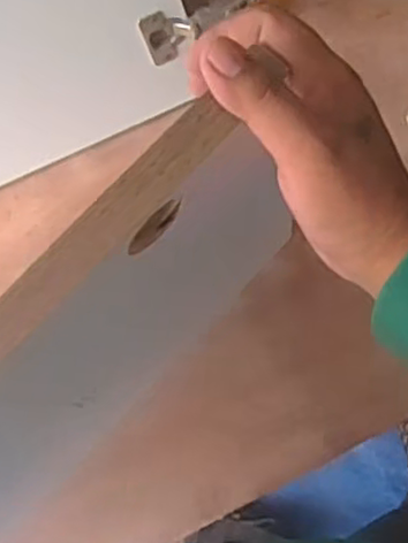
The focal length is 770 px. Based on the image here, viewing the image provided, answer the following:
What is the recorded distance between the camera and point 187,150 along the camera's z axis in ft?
1.07

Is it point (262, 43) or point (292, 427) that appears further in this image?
point (292, 427)

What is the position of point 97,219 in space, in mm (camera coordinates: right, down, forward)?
(-43, -22, 324)

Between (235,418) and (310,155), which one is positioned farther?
(235,418)

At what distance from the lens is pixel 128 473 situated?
69.1cm

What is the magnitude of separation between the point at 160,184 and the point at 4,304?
0.260ft

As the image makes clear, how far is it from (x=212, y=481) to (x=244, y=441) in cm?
4.4

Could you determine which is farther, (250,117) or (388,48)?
(388,48)

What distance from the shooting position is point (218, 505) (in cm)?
69.3

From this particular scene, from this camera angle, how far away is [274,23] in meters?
0.33

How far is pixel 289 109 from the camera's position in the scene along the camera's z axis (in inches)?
11.76

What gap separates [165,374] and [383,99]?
0.33 m

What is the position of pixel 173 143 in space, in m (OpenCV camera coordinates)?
(-0.013, -0.055, 0.326)

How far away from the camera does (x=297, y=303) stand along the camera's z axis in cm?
67.5

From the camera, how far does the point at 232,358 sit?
0.69 m

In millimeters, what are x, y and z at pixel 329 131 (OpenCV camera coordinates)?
(50, -56, 300)

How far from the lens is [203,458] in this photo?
2.270 ft

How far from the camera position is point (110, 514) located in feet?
2.28

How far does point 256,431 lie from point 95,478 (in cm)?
14.2

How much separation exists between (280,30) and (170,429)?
0.44 metres

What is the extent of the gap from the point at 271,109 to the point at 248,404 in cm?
42.8
